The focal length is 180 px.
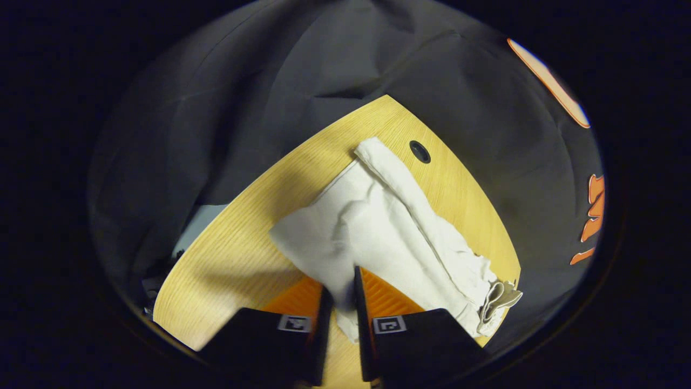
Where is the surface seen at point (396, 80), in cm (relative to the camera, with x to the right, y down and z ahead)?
(12.0, -31.7, 30.2)

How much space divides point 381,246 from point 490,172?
0.469 meters

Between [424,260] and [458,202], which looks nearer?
[424,260]

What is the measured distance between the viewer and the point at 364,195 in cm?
20.5

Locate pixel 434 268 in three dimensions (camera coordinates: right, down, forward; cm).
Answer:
(12.9, 11.3, 20.6)

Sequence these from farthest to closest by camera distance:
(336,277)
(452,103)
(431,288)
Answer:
1. (452,103)
2. (431,288)
3. (336,277)

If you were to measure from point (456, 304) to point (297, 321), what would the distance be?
0.302m

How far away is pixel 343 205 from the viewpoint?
0.188m

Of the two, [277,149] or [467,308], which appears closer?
[467,308]

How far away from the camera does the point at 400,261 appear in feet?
0.617

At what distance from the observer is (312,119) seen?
369 millimetres

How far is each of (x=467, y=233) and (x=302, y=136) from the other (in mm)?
493

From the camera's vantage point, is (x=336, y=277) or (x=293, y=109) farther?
(x=293, y=109)

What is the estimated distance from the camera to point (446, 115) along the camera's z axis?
0.349m

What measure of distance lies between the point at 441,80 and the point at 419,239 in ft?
1.335

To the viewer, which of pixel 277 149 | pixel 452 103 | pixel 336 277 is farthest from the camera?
pixel 277 149

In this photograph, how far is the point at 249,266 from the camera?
140mm

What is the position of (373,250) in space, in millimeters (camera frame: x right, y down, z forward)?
(30, 64, 177)

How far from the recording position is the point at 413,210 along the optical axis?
8.39 inches

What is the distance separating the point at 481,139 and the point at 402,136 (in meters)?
0.236

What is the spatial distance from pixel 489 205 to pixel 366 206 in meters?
0.547

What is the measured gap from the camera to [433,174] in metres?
0.350

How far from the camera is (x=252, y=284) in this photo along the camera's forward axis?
5.22 inches
